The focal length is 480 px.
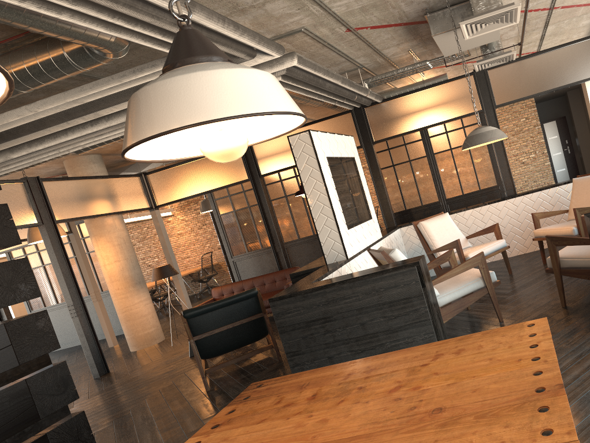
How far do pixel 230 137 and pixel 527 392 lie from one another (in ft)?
2.94

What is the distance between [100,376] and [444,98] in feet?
20.1

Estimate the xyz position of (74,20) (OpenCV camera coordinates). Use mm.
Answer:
(-1156, -1107, 3168)

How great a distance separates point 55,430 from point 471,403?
3491 millimetres

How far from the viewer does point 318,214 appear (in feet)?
15.8

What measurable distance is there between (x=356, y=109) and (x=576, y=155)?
8624mm

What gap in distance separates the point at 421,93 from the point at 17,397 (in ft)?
19.0

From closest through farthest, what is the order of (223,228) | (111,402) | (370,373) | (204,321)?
(370,373) < (204,321) < (111,402) < (223,228)

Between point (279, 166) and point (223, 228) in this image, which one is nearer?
point (279, 166)

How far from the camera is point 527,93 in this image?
21.3ft

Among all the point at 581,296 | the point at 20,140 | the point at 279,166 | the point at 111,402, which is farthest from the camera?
the point at 279,166

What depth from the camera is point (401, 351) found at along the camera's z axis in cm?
170

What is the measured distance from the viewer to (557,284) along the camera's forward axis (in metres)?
3.61

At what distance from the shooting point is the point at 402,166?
846 cm

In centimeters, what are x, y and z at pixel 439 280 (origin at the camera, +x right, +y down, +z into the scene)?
(116, 49, 384)

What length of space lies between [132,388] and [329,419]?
5.30 metres

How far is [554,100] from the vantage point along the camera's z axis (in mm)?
12589

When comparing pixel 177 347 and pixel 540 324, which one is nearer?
pixel 540 324

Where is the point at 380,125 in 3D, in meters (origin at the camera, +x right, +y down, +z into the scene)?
(1.29, -1.50, 7.48)

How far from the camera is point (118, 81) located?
4339mm

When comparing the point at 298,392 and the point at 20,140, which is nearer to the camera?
the point at 298,392

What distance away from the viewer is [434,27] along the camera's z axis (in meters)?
5.08

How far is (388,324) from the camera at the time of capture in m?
3.43
